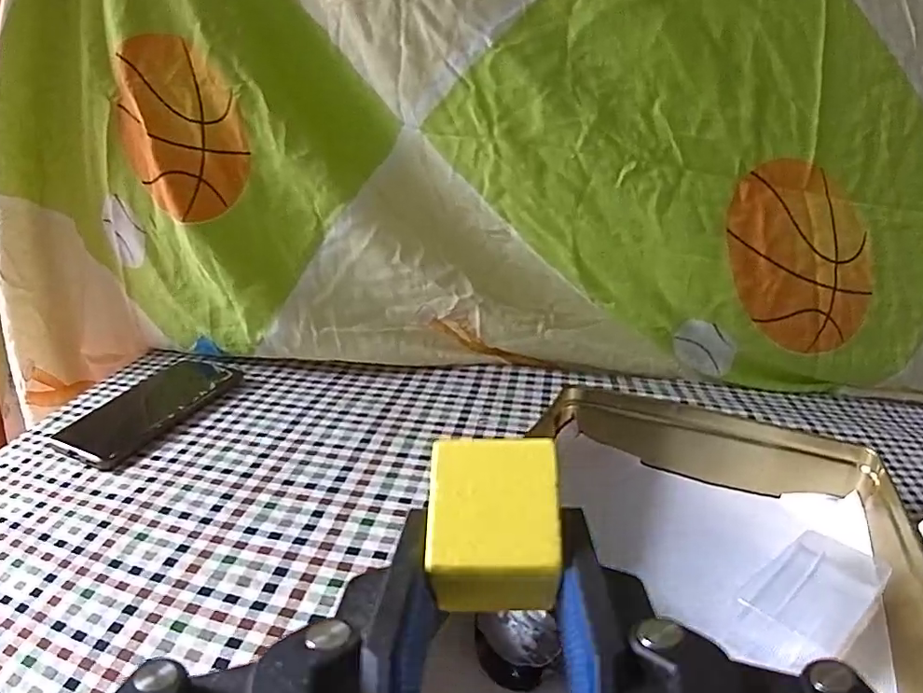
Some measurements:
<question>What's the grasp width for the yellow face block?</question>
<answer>0.024 metres.</answer>
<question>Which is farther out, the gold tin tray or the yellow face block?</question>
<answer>The gold tin tray.</answer>
